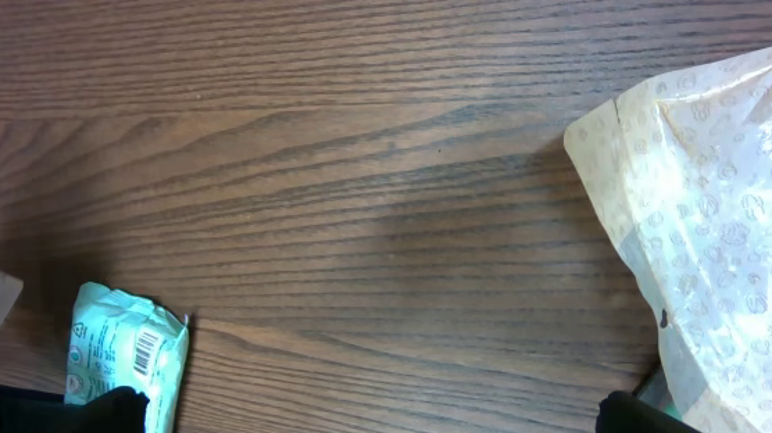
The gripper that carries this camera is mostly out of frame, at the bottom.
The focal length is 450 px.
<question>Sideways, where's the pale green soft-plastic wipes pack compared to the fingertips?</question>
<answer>Measured sideways from the fingers, the position of the pale green soft-plastic wipes pack is 148 millimeters to the left.</answer>
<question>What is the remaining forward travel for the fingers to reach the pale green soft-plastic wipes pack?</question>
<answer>Depth-wise, along the approach, the pale green soft-plastic wipes pack lies in front of the fingers by 142 millimeters.</answer>
